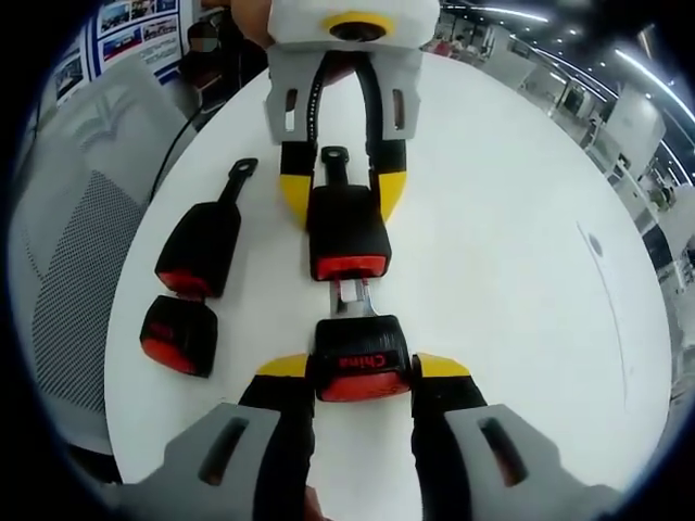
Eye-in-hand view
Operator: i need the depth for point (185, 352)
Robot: I'd estimate 9.8 cm.
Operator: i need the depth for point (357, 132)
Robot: I'd estimate 26.3 cm.
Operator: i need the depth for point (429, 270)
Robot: I'd estimate 17.7 cm.
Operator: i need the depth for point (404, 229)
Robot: I'd estimate 19.5 cm.
